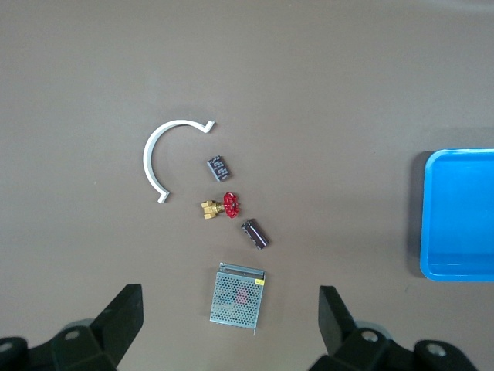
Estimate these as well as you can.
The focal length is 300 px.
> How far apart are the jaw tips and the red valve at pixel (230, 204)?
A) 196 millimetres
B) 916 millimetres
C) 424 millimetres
C) 424 millimetres
